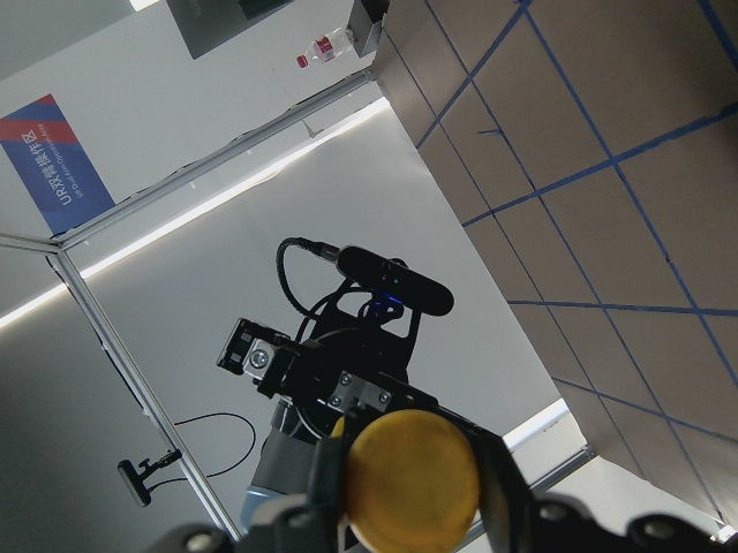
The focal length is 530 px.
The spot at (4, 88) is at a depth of 2.3 meters.
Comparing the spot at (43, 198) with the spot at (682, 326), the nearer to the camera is the spot at (682, 326).
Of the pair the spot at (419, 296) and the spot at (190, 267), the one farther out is the spot at (190, 267).
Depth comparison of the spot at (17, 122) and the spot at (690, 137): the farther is the spot at (17, 122).
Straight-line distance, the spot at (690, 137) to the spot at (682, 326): 0.3 meters.
